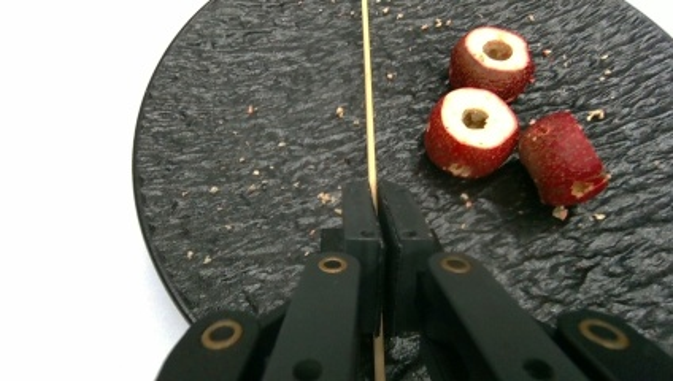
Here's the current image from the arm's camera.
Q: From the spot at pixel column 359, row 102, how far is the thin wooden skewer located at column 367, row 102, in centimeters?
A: 0.4 cm.
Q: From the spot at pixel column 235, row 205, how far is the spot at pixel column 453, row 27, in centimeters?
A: 12.5 cm.
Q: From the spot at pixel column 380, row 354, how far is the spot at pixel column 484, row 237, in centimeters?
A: 5.8 cm.
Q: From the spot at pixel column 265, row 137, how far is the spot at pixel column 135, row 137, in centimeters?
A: 4.3 cm.
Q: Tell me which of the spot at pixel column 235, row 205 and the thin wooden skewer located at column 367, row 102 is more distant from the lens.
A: The thin wooden skewer located at column 367, row 102.
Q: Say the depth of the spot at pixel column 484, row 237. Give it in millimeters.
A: 114 mm.
